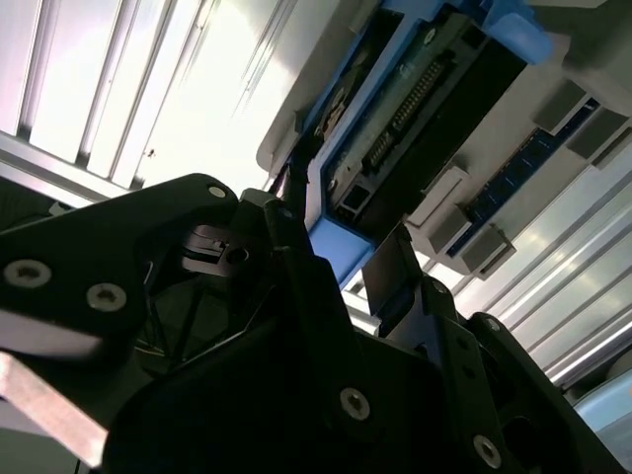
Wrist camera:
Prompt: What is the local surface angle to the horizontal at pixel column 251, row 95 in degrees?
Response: 0

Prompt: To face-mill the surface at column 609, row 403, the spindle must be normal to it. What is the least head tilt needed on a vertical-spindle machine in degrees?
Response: 3

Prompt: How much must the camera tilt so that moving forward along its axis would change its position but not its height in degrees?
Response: 57

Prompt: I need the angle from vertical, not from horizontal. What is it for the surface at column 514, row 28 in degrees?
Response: 66

